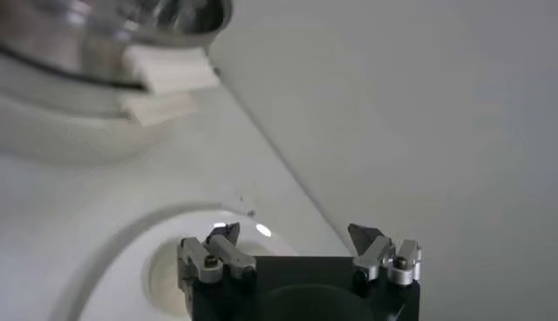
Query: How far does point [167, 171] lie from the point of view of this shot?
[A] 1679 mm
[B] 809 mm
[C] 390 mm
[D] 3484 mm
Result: [C] 390 mm
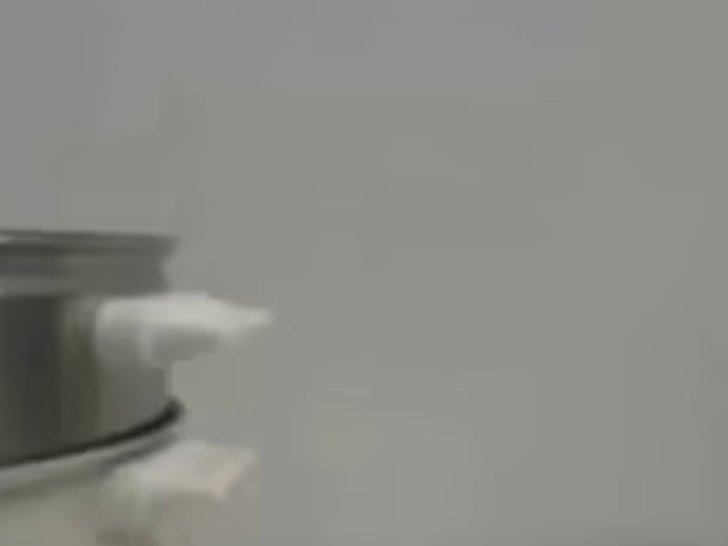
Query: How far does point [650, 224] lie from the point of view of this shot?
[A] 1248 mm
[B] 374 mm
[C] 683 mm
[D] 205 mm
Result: [C] 683 mm
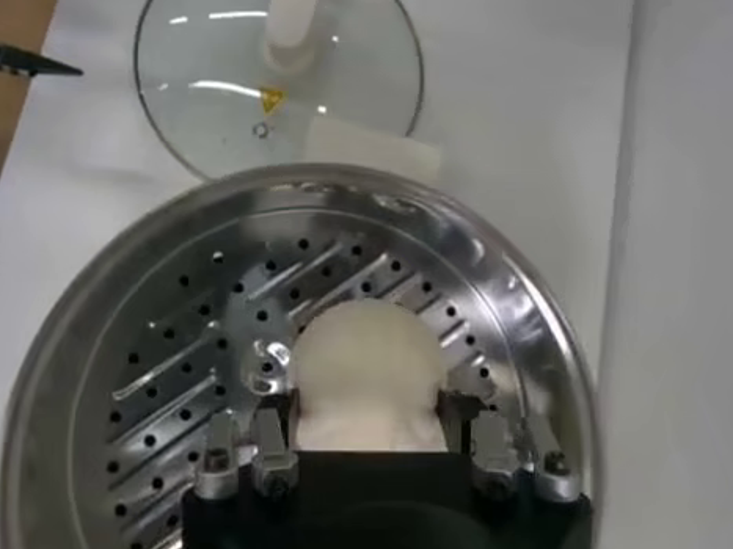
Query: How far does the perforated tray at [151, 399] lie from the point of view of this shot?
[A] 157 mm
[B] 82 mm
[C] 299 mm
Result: [C] 299 mm
